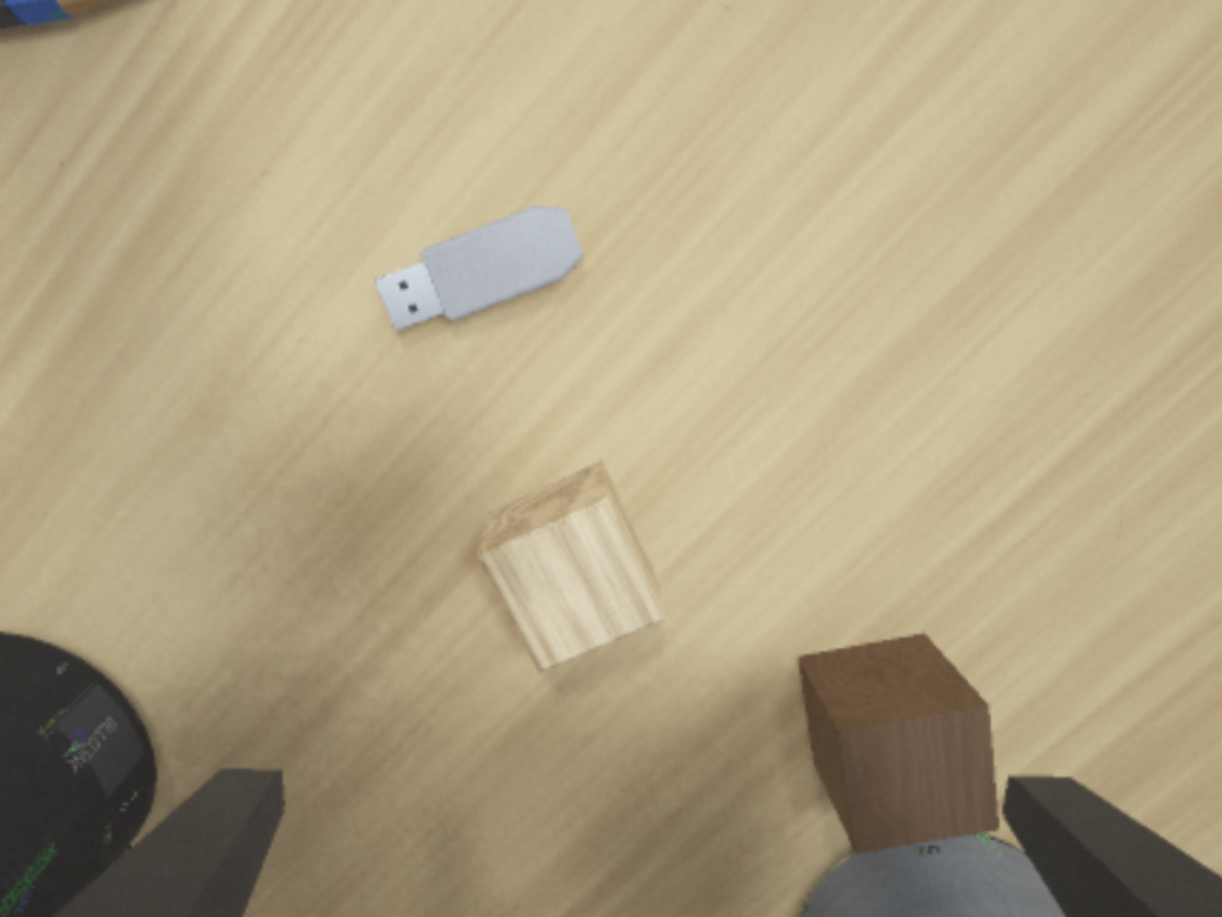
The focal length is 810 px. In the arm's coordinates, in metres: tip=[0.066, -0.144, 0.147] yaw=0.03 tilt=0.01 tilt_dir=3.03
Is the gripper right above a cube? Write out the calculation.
Cube: pixel (569, 567)
Spot straight below the gripper: (615, 584)
Gap right in the picture ≈ -0.010 m
Gap up in the picture ≈ 0.004 m
Picture right, in the arm's axes = (cos(yaw), sin(yaw)) = (cos(0.03), sin(0.03)) = (1.000, 0.030)
Picture up, in the arm's axes = (-sin(yaw), cos(yaw)) = (-0.030, 1.000)
Move = gap right × picture right + gap up × picture up = -0.010 × (1.000, 0.030) + 0.004 × (-0.030, 1.000) = (-0.010, 0.004) m
Target = tip + move = (0.066, -0.144) + (-0.010, 0.004) = (0.056, -0.140) m
Length of the move = √((-0.010)² + 0.004²) = 0.011 m
Lined up (within 0.02 m)? 0.011 < 0.02, so yes
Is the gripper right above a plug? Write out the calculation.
Plug: pixel (483, 267)
Spot straight below the gripper: (615, 584)
Gap right in the picture ≈ -0.029 m
Gap up in the picture ≈ 0.064 m
Picture right, in the arm's axes = (cos(yaw), sin(yaw)) = (cos(0.03), sin(0.03)) = (1.000, 0.030)
Picture up, in the arm's axes = (-sin(yaw), cos(yaw)) = (-0.030, 1.000)
Move = gap right × picture right + gap up × picture up = -0.029 × (1.000, 0.030) + 0.064 × (-0.030, 1.000) = (-0.031, 0.063) m
Target = tip + move = (0.066, -0.144) + (-0.031, 0.063) = (0.035, -0.081) m
Length of the move = √((-0.031)² + 0.063²) = 0.070 m
Lined up (within 0.02 m)? 0.070 ≥ 0.02, so no
